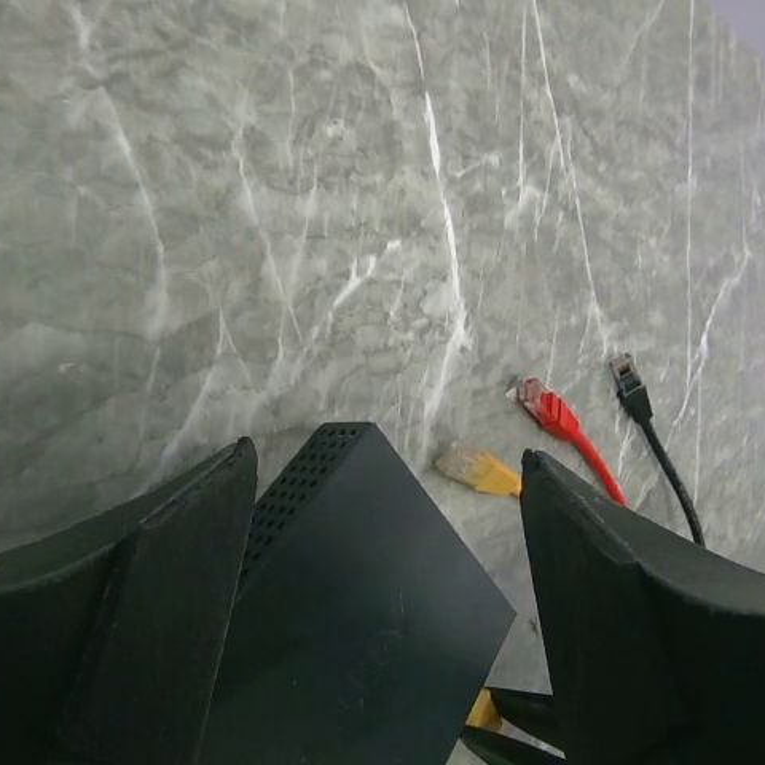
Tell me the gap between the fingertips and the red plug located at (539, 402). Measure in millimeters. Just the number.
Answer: 141
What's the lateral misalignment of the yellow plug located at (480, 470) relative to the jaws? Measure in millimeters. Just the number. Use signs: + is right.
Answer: +31
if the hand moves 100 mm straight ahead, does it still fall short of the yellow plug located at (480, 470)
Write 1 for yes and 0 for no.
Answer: 0
